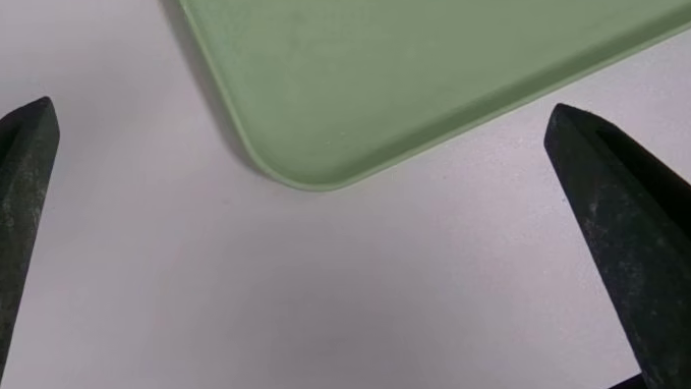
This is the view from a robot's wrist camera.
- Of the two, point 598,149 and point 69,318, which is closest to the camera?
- point 598,149
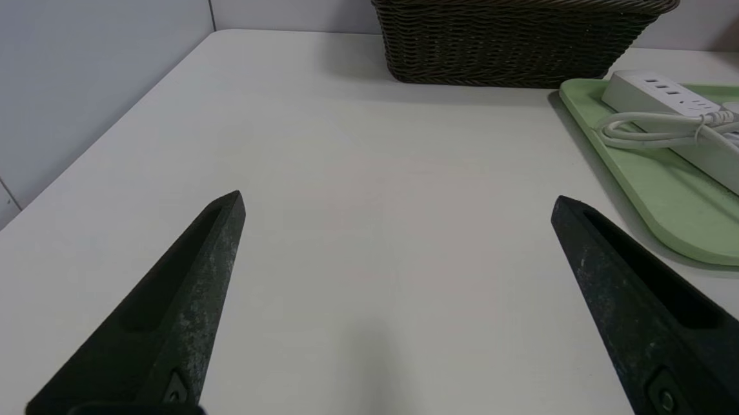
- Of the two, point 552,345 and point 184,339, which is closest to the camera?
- point 184,339
